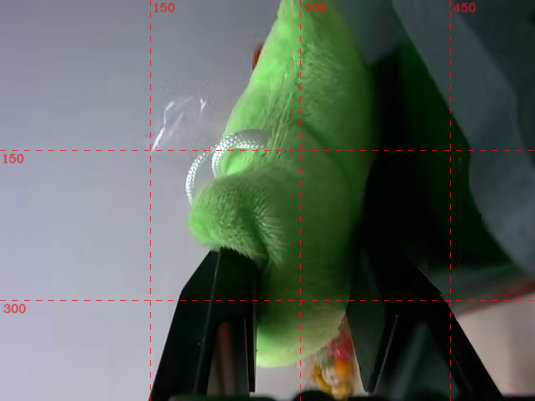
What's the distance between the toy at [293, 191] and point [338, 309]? 3.2 cm
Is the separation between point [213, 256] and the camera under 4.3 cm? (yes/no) No
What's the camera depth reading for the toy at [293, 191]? 7.2 cm
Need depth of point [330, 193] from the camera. 7.7 cm
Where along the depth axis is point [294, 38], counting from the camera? 9.1 cm
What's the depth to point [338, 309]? 8.0 cm
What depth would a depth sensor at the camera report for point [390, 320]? 6.3 cm
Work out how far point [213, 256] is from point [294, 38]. 6.3 cm
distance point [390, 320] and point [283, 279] 2.3 cm
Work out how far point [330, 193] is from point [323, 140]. 1.4 cm
